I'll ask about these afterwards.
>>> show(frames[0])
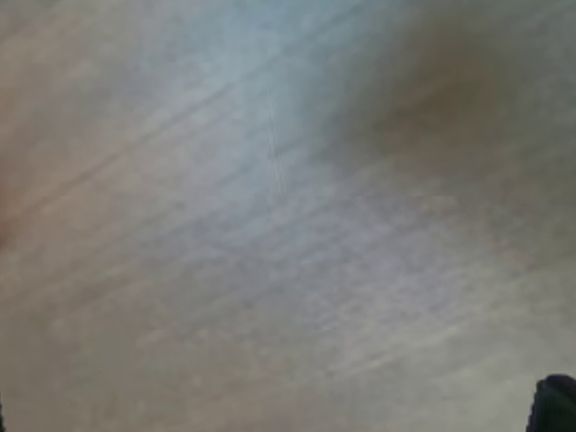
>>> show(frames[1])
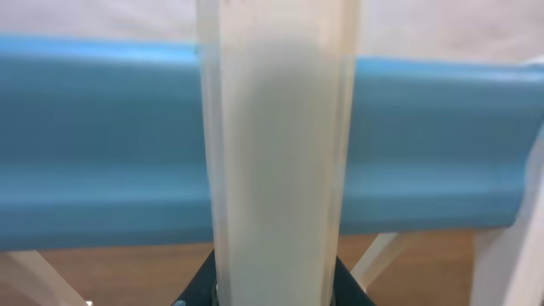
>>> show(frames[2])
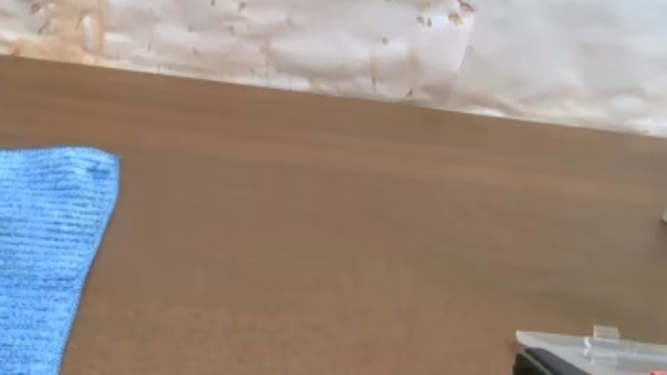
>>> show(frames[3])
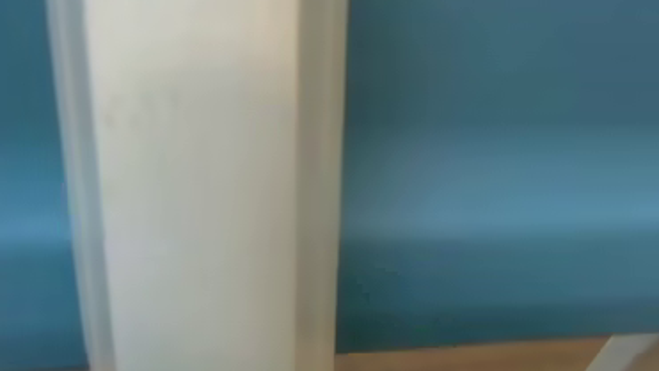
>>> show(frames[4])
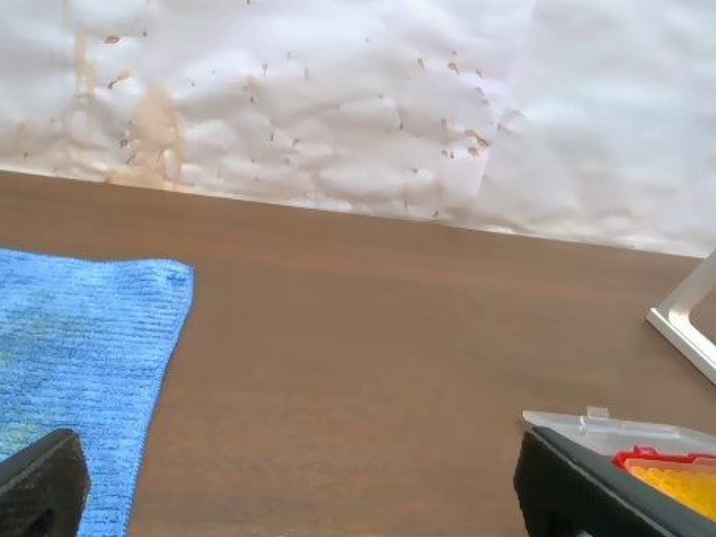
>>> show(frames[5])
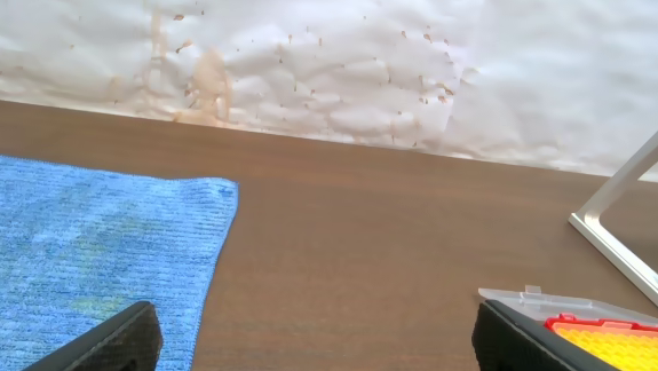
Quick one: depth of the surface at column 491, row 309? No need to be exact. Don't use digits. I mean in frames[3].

three inches

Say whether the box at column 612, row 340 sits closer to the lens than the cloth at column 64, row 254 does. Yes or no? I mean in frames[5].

yes

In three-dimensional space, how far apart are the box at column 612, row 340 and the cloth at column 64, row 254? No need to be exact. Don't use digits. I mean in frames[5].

seventeen inches

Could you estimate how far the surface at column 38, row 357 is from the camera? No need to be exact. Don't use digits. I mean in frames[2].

eleven inches

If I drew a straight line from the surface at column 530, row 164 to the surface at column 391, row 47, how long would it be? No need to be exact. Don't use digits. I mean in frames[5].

thirteen inches

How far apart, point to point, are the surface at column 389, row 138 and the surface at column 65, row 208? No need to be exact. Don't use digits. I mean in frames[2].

twelve inches

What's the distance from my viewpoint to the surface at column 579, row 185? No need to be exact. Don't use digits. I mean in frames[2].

twenty-three inches

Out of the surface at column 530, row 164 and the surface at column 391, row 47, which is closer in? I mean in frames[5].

the surface at column 391, row 47

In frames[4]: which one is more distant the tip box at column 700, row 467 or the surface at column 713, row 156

the surface at column 713, row 156

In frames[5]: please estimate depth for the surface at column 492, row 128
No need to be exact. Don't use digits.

twenty-five inches

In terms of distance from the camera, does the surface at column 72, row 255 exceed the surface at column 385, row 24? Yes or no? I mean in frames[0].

yes

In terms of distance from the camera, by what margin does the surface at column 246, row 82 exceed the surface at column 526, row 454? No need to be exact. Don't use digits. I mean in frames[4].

eighteen inches

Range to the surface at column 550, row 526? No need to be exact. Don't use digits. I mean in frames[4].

three inches

